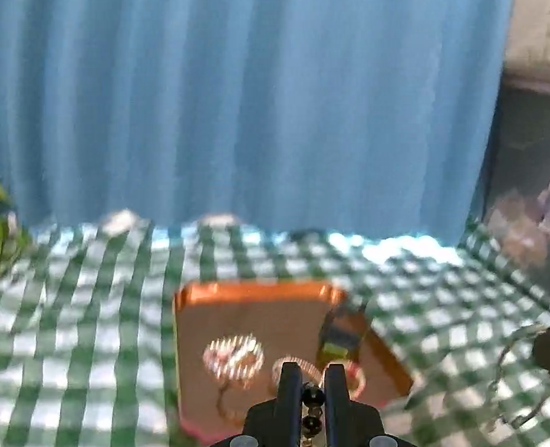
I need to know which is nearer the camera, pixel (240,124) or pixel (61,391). Pixel (61,391)
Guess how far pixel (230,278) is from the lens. 55.8 cm
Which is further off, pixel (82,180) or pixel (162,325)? Pixel (82,180)
